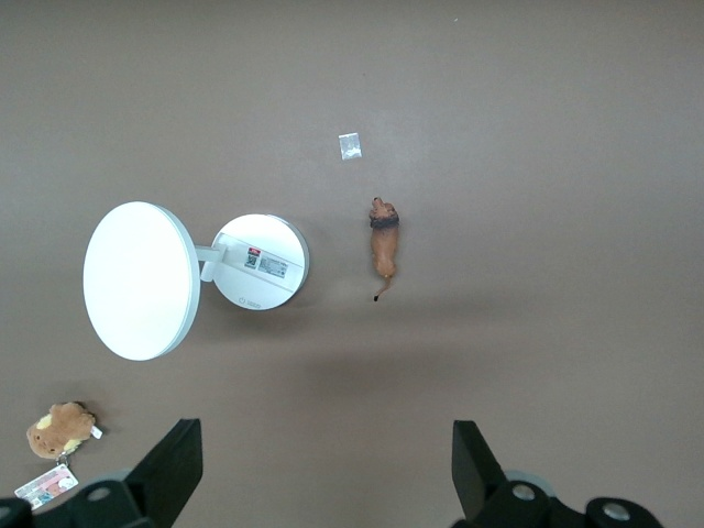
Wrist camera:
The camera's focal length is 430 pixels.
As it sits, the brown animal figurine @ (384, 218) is 2.7 inches tall.
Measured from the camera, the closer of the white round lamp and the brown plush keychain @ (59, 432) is the white round lamp.
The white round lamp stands 10.0 inches high.
